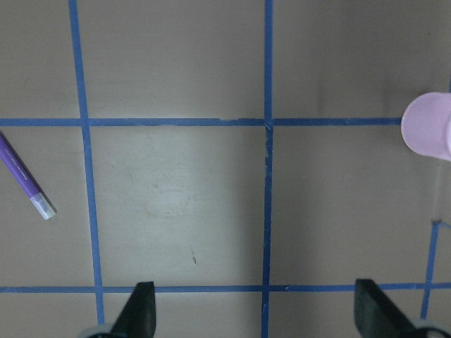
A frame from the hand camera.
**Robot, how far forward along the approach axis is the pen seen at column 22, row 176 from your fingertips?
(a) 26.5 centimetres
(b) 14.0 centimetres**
a

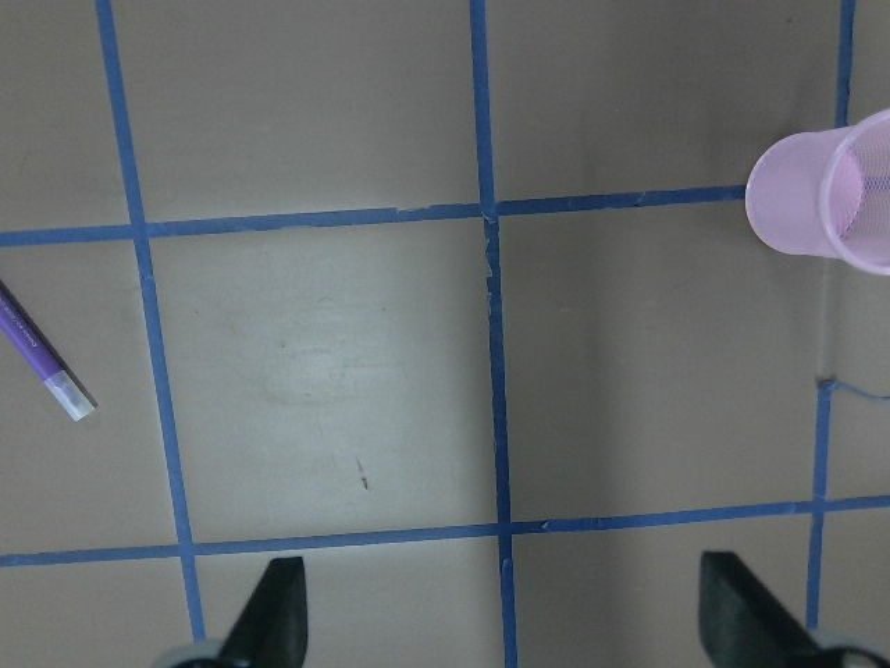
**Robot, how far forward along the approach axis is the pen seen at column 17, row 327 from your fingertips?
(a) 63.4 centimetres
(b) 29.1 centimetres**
b

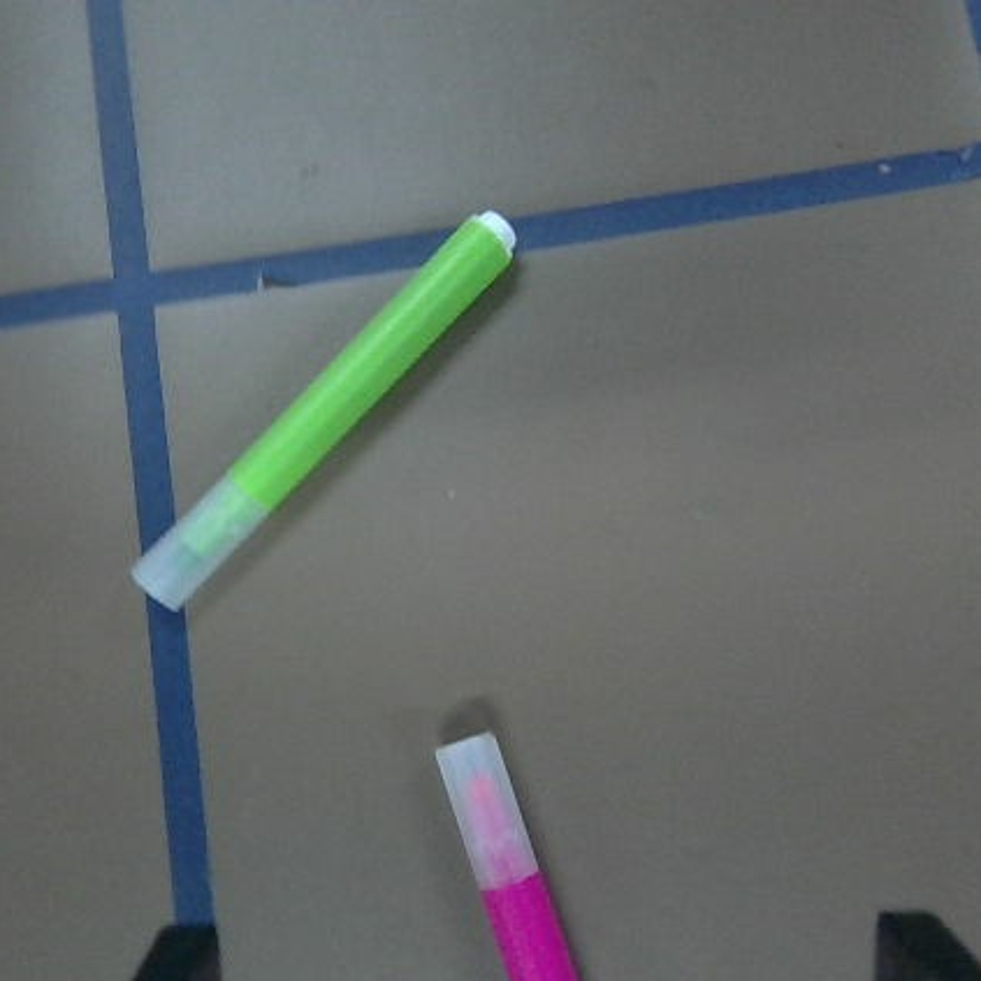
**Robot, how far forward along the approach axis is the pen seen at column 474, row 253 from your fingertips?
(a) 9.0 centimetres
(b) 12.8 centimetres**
b

